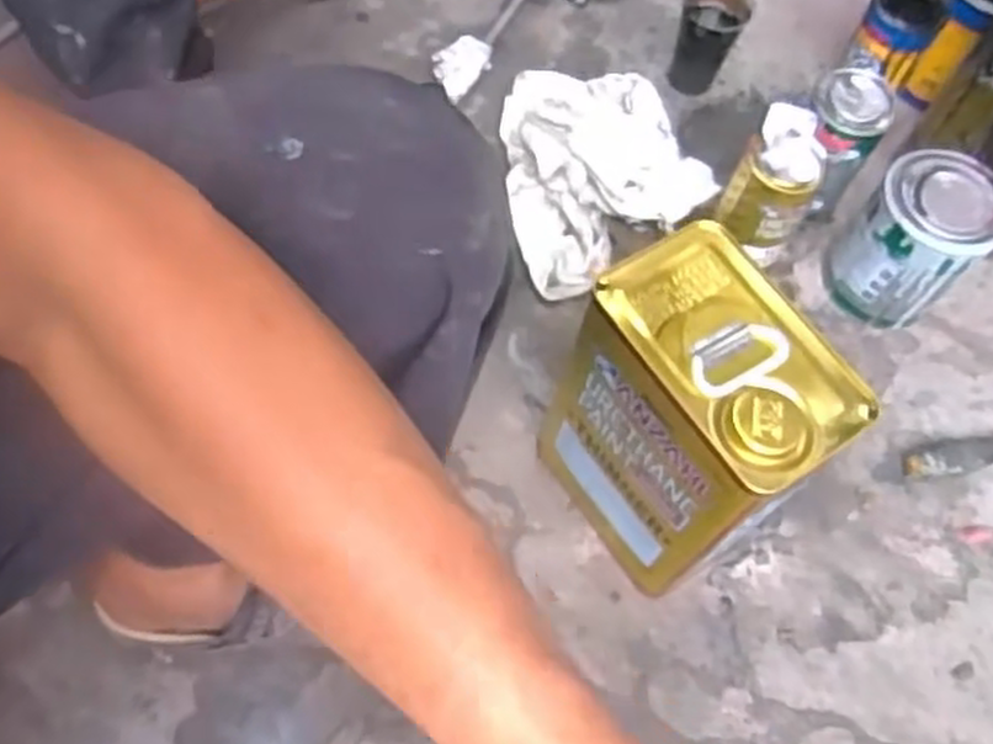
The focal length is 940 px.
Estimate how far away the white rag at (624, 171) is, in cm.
90.5
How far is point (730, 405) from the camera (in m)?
0.61
